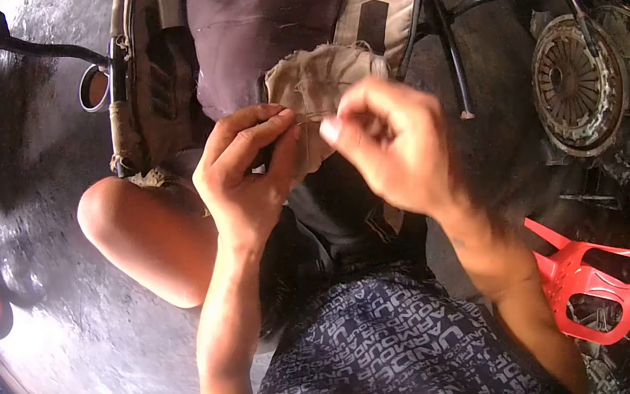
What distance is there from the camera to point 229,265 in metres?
0.255

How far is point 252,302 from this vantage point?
288 mm

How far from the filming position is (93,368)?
31.29 inches

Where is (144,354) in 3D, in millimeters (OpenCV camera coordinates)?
(-684, 684, 828)

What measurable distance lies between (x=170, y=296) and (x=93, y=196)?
15.8 cm

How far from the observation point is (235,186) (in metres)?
0.200

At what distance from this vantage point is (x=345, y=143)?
199 millimetres

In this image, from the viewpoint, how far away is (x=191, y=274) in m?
0.290

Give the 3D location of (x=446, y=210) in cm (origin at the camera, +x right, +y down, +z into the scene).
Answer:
(10.7, 1.2, 20.1)

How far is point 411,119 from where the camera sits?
0.175 m

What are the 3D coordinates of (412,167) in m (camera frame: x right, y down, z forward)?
(0.069, -0.020, 0.181)

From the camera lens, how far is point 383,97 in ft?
0.595

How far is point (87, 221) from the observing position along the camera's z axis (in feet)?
0.752

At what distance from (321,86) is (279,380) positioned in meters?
0.316
